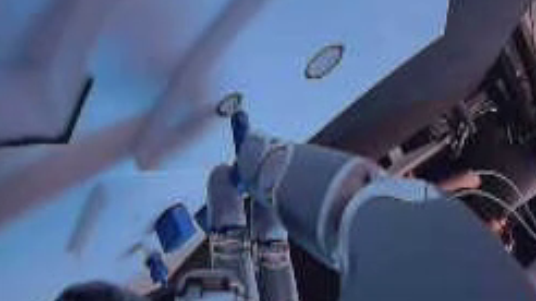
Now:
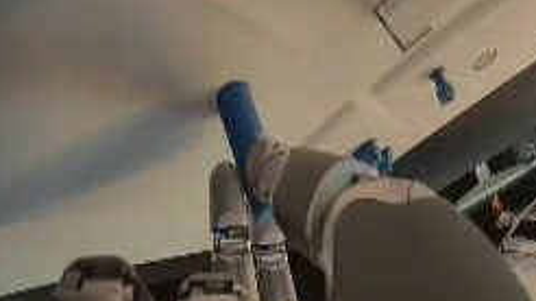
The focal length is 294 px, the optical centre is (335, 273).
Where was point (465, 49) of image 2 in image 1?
[273, 49]
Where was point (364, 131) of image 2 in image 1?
[159, 197]
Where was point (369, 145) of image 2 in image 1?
[172, 211]
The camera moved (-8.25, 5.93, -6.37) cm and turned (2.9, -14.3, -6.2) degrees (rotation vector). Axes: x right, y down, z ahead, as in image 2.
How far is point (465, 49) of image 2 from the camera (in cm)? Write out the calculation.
Match in image 1: (273, 49)
Lens distortion: too large to triangulate
Estimated depth ≈ 17.3 cm
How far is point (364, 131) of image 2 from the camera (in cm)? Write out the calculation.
Match in image 1: (159, 197)
Lens distortion: too large to triangulate
Estimated depth ≈ 23.5 cm
